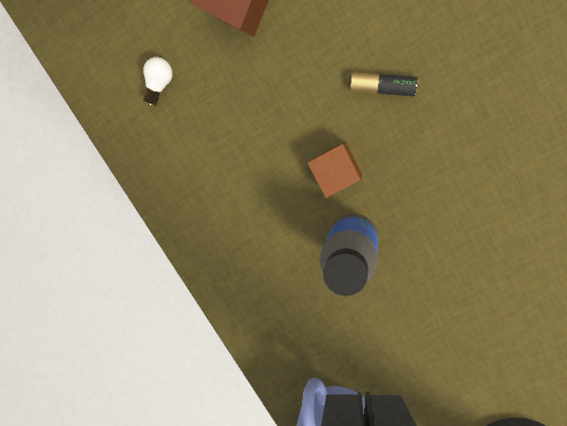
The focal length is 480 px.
Distance, please: fingertips to the block @ [234, 0].
A) 160 mm B) 318 mm C) 225 mm
B
Along the line the hand is pointing, how far ahead of the fingertips does point [454, 315] lie?
A) 2428 mm B) 288 mm C) 1193 mm D) 586 mm
B
Along the approach direction, how far must the gripper still advance to reach the bottle?
A) 207 mm B) 139 mm
A
What is the remaining forward travel for the fingers to reach the battery?
A) 87 mm B) 197 mm C) 295 mm D) 131 mm
C
is it lined up with the bottle within 20 mm or not
A) No B) Yes
A
What's the move from fingertips to the bulb, per gripper axis?
A) 140 mm left, 65 mm up, 311 mm forward B) 140 mm right, 65 mm up, 311 mm forward C) 140 mm right, 65 mm down, 311 mm forward D) 140 mm left, 65 mm down, 311 mm forward
A
In gripper-forward terms, how far away is the cube @ [335, 170] from the tips?
A) 128 mm B) 279 mm
B
